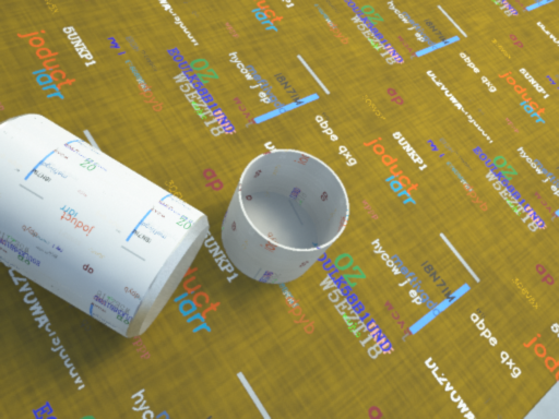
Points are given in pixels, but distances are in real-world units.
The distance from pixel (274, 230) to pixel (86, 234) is 5in.
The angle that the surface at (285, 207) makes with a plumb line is 90 deg.
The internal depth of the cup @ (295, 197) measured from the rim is 2in.
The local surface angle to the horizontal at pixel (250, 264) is 89 deg.
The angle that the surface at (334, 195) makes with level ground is 90 deg.
